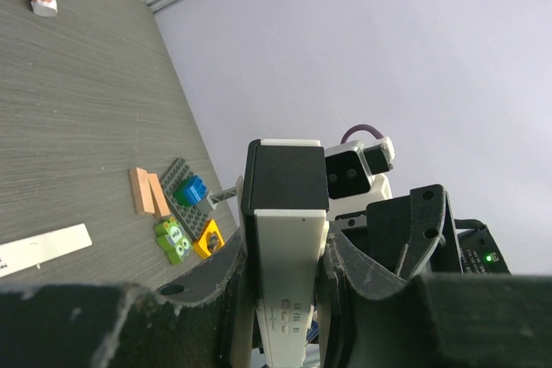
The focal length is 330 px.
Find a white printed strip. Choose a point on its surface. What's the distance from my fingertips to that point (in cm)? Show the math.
Where the fingertips would meet: pixel (290, 226), depth: about 14.9 cm
White printed strip: pixel (29, 248), depth: about 32.8 cm
Forward = object depth - fingertip depth = 32.8 - 14.9 = 17.9 cm
Right of the fingertips: about -26.6 cm
Down from the fingertips: about 4.6 cm
Total distance = sqrt(forward^2 + right^2 + down^2) = sqrt(17.9^2 + (-26.6)^2 + 4.6^2) = 32.4 cm
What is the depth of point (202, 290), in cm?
7.1
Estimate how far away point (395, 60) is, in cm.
78.7
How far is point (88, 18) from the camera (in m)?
0.565
